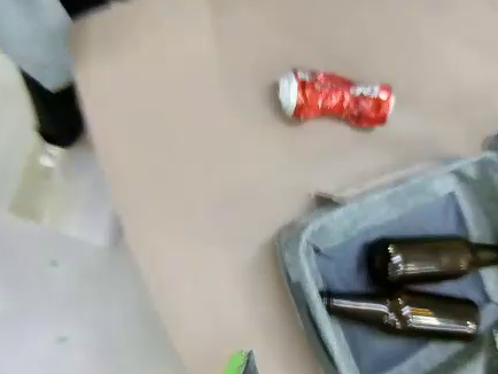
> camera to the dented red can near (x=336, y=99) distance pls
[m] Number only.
0.440
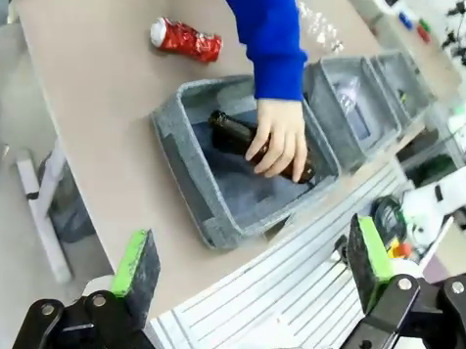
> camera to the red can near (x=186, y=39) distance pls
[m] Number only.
0.602
